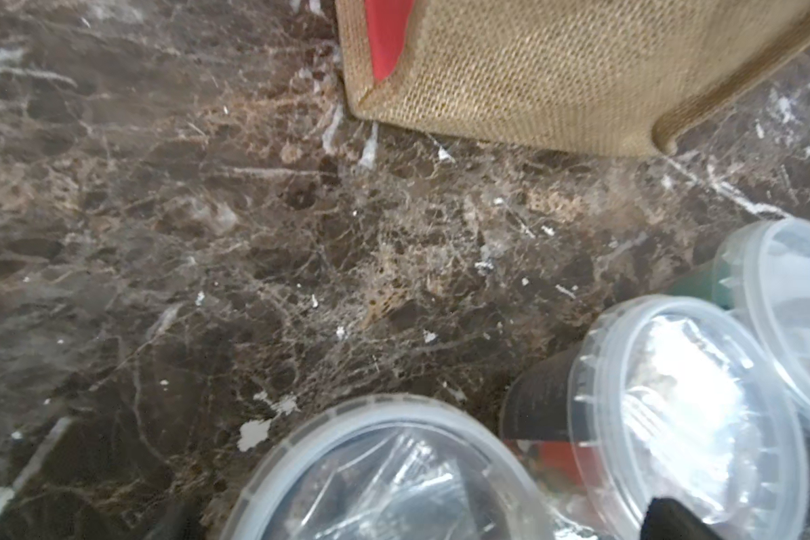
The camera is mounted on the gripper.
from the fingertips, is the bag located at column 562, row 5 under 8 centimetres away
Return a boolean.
False
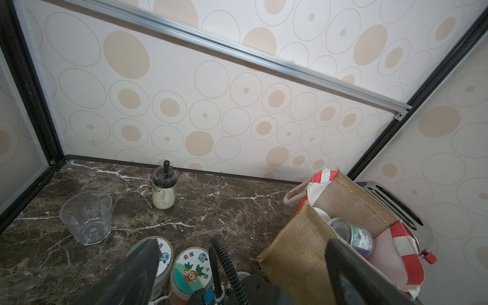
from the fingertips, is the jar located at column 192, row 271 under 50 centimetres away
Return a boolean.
True
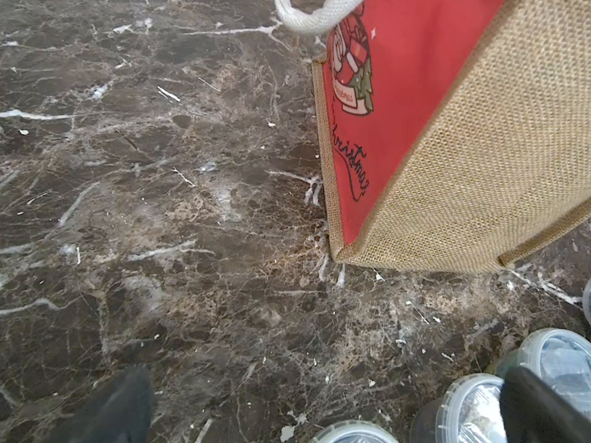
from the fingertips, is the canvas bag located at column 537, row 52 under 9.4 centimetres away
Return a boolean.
False
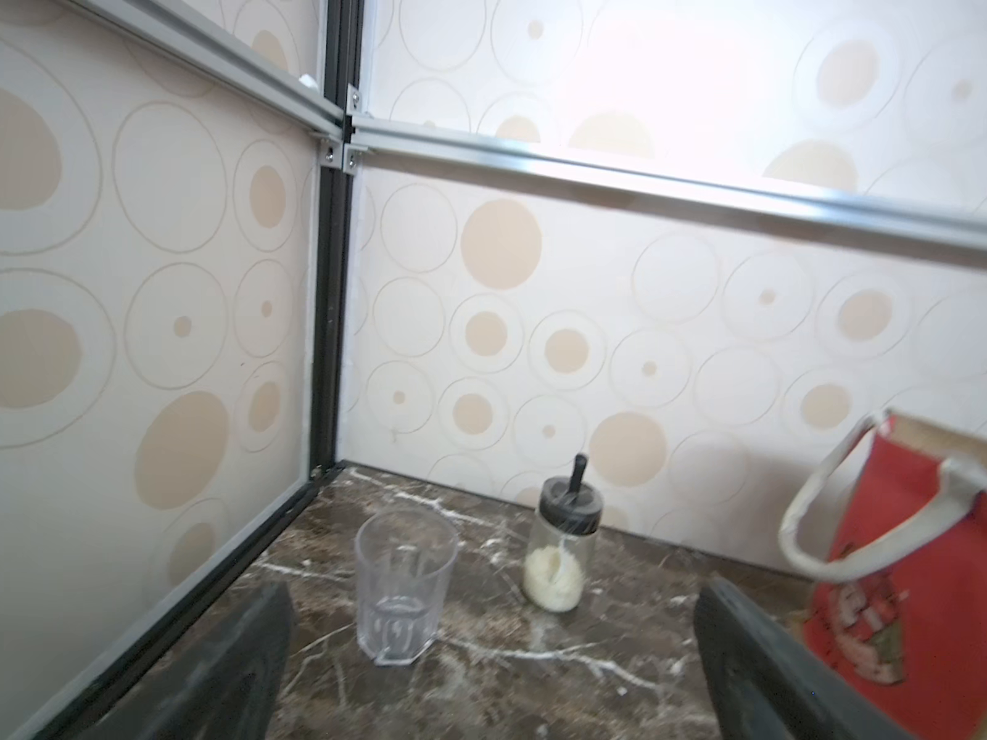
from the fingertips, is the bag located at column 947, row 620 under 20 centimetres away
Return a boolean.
False
